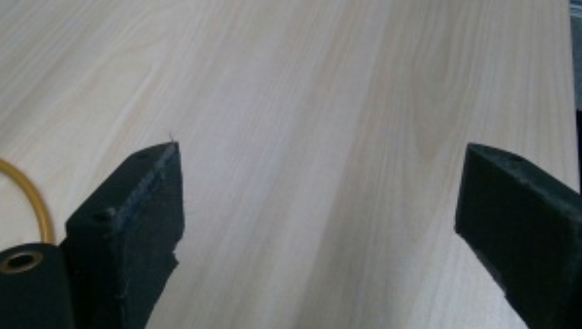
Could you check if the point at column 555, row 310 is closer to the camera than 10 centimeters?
yes
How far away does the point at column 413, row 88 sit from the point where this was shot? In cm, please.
The point at column 413, row 88 has a depth from the camera of 23.0 centimeters.
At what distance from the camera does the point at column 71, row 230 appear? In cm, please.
The point at column 71, row 230 has a depth from the camera of 6.8 centimeters.
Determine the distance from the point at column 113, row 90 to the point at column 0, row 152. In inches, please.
The point at column 113, row 90 and the point at column 0, row 152 are 2.6 inches apart.
